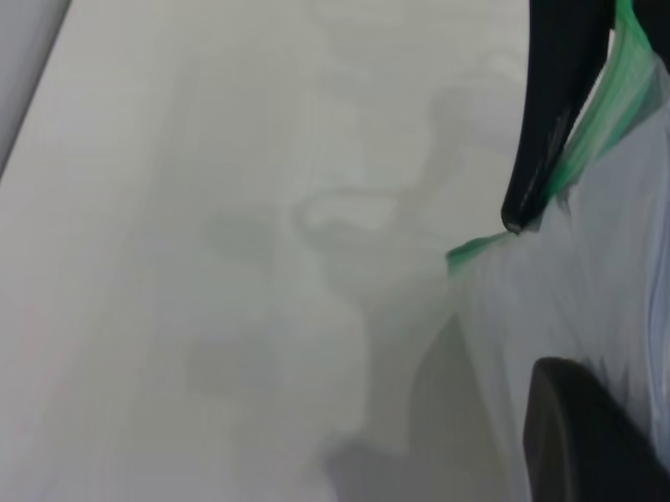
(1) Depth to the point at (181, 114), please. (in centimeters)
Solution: roughly 43.8 centimeters
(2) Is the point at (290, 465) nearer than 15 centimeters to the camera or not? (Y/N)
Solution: N
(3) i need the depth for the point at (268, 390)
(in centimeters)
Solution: roughly 33.1 centimeters
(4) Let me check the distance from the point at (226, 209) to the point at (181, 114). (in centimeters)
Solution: roughly 8.7 centimeters
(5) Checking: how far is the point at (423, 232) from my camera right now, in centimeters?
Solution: roughly 39.1 centimeters
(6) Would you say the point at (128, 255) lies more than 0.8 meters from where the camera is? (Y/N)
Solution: N
